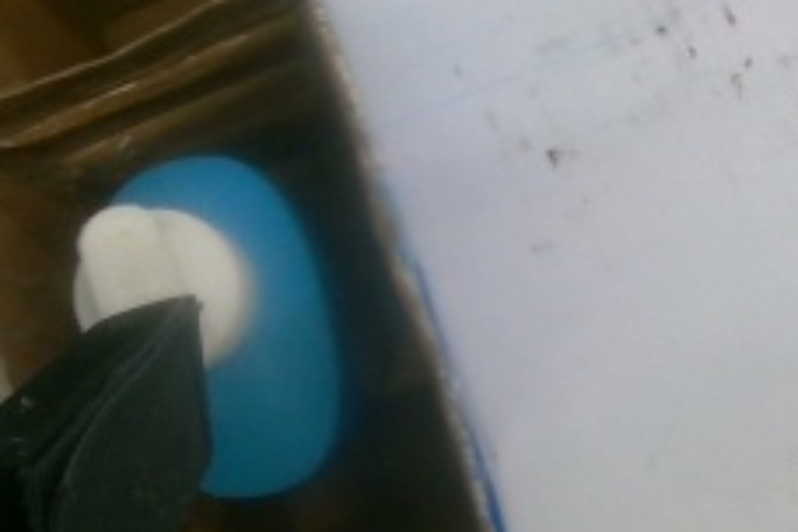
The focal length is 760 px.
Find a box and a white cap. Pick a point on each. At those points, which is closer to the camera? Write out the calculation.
Box: pixel (75, 1), depth ~ 31.2 cm
White cap: pixel (159, 257), depth ~ 14.0 cm
Depths: 14.0 < 31.2
Closer to the camera: white cap
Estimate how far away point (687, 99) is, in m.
0.343
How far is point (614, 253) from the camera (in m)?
0.340
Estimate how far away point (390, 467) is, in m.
0.333
